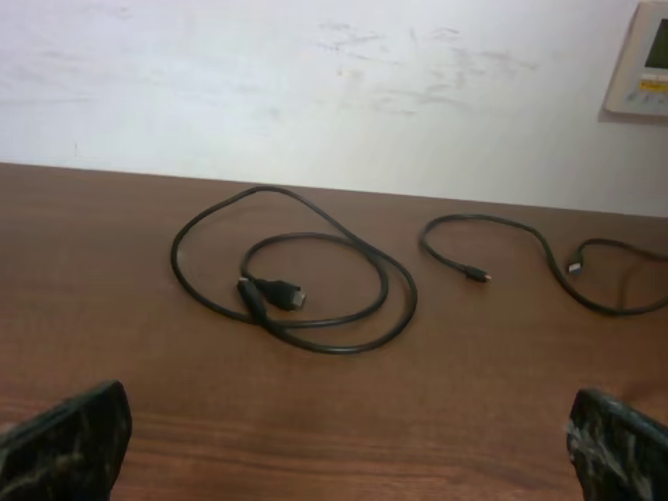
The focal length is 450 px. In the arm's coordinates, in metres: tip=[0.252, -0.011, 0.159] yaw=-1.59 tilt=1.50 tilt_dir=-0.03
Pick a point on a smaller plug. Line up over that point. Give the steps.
Smaller plug: pixel (283, 294)
Where the gripper would land: below the image
Gap right in the image ≈ -0.050 m
Gap up in the image ≈ 0.257 m
Image right, in the arm's axes = (cos(yaw), sin(yaw)) = (cos(-1.59), sin(-1.59)) = (-0.019, -1.000)
Image up, in the arm's axes = (-sin(yaw), cos(yaw)) = (1.000, -0.019)
Move = gap right × image right + gap up × image up = -0.050 × (-0.019, -1.000) + 0.257 × (1.000, -0.019) = (0.258, 0.045) m
New position = tip + move = (0.252, -0.011) + (0.258, 0.045) = (0.510, 0.034) m
Length of the move = √(0.258² + 0.045²) = 0.262 m
Lined up before the move (within 0.02 m)? 0.262 ≥ 0.02, so no
